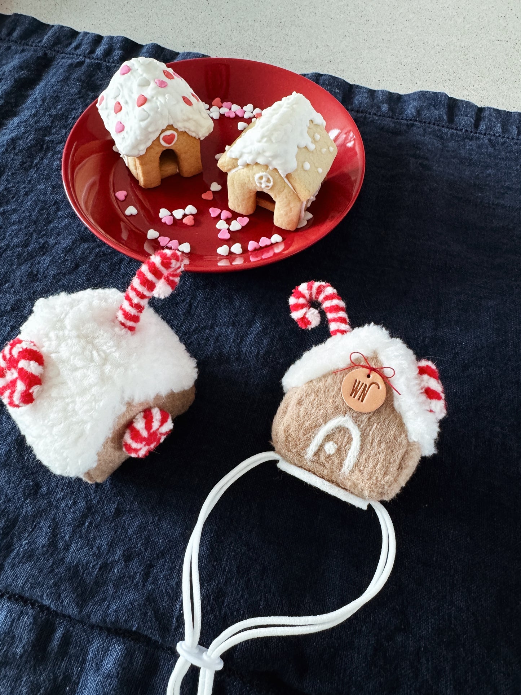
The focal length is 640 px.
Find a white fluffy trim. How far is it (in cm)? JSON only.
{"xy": [94, 374], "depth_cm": 27.5}
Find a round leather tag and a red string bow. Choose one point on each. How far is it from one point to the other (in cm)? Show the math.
Round leather tag: at (363, 390), depth: about 27.6 cm
Red string bow: at (371, 370), depth: about 28.0 cm
Difference across the image: about 0.9 cm
Depth difference = 28.0 - 27.6 = 0.4 cm
Straight-line distance = sqrt(difference across the image^2 + depth difference^2) = sqrt(0.9^2 + 0.4^2) = 1.0 cm
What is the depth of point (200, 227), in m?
0.397
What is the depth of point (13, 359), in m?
0.274
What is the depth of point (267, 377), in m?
0.358
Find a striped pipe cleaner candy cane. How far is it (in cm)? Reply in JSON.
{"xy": [150, 285], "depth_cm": 27.9}
